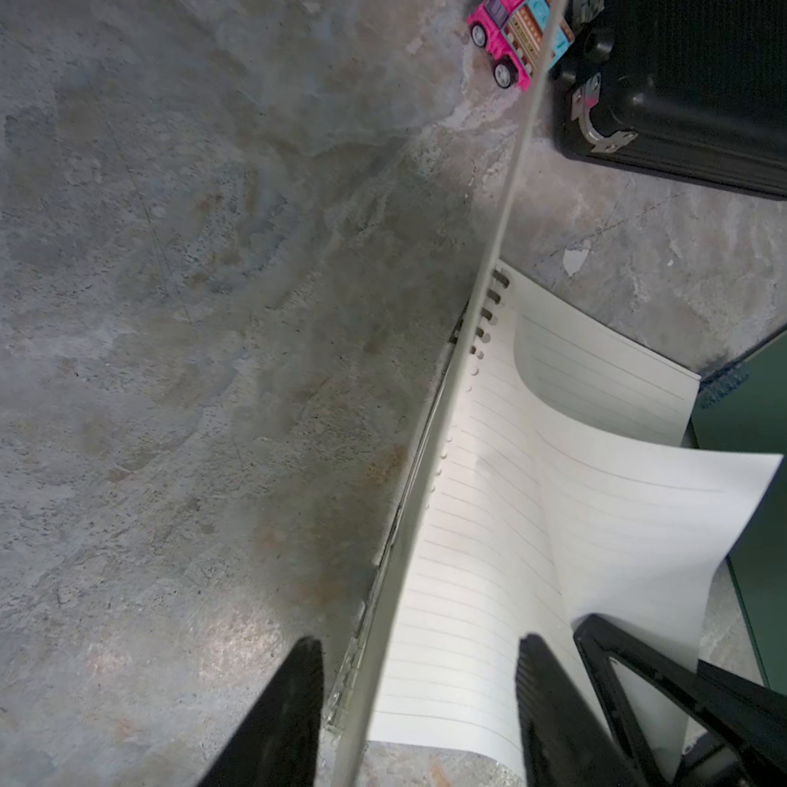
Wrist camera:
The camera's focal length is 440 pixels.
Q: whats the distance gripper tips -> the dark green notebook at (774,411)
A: 36.9 centimetres
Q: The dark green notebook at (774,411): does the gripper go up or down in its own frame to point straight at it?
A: down
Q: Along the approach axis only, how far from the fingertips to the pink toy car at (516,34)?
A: 21.8 centimetres
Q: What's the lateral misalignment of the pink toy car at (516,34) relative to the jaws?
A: right 5.0 centimetres
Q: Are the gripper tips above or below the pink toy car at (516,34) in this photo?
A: below
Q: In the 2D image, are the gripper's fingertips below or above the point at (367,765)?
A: above
